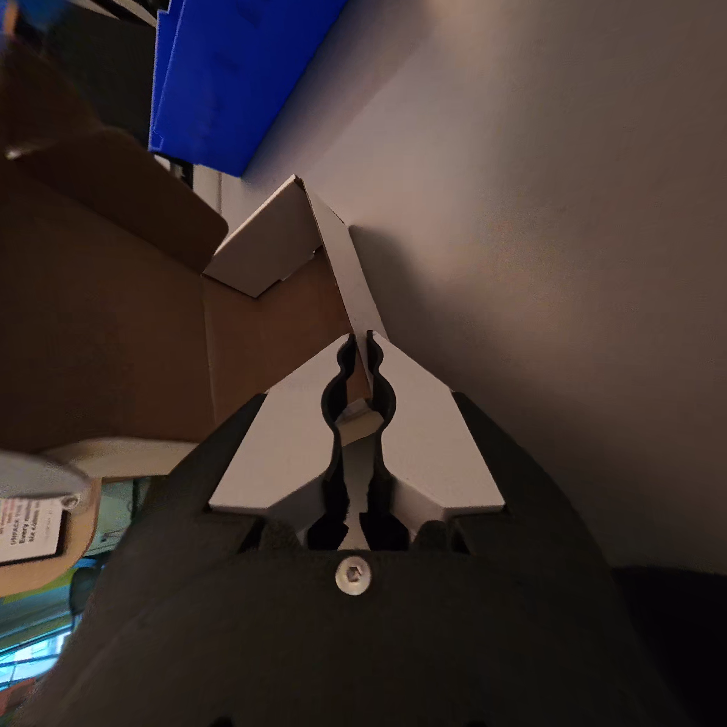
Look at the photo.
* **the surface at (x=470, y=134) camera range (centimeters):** 16
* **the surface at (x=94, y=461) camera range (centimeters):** 12
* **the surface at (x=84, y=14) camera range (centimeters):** 80
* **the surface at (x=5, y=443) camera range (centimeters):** 10
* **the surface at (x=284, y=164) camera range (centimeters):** 32
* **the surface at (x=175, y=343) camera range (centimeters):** 19
